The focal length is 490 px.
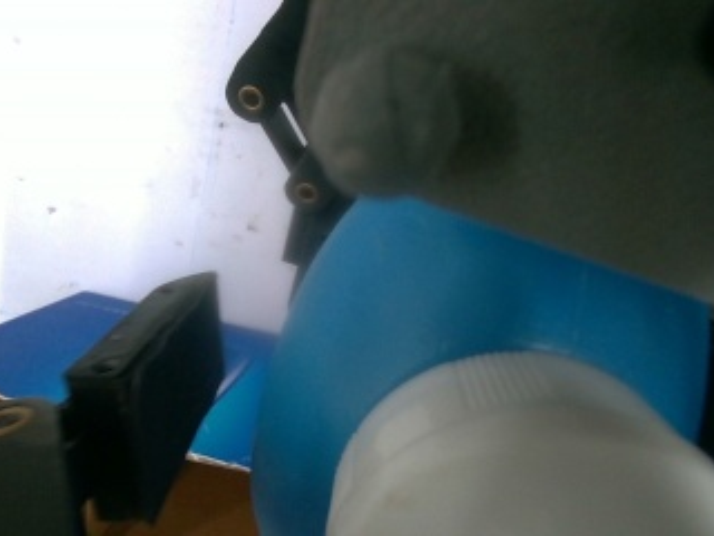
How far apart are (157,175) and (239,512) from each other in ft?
0.799

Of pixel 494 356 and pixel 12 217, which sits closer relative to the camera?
pixel 494 356

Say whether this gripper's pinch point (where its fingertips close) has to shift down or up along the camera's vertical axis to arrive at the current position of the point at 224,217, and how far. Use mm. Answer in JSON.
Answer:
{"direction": "up", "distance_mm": 45}

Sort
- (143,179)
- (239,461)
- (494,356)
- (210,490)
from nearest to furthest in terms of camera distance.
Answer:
1. (494,356)
2. (239,461)
3. (210,490)
4. (143,179)

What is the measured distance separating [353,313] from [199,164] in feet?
1.028

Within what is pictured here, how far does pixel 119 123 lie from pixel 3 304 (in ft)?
0.591

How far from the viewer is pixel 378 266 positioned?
75mm

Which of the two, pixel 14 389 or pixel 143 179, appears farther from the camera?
pixel 143 179

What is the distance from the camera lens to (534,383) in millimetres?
60

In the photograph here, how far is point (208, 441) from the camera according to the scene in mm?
233

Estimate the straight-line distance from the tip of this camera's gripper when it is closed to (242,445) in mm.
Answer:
159

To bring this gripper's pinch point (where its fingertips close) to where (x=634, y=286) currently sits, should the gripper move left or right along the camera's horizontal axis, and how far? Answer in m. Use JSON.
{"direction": "right", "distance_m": 0.033}

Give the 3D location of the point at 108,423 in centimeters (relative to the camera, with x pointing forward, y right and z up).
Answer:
(7.1, -3.7, -2.3)

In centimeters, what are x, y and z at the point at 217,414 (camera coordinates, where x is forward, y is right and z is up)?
(25.6, -7.4, -7.8)

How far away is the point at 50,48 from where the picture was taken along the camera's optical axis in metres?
0.341

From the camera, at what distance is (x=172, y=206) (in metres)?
0.363

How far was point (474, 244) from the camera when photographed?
7.2 centimetres

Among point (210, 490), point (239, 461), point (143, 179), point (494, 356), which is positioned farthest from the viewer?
point (143, 179)

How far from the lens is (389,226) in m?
0.076

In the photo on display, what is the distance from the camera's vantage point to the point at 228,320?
381 millimetres

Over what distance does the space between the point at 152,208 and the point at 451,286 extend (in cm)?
34.1

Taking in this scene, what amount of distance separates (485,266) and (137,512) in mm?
65

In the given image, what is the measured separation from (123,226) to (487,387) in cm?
36.7

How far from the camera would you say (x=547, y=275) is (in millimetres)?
71

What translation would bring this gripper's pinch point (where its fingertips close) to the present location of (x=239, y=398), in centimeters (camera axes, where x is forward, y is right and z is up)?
(16.3, -7.6, -6.7)

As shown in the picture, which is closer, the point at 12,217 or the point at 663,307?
the point at 663,307

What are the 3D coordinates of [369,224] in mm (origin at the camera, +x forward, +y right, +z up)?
(78, 2, 7)
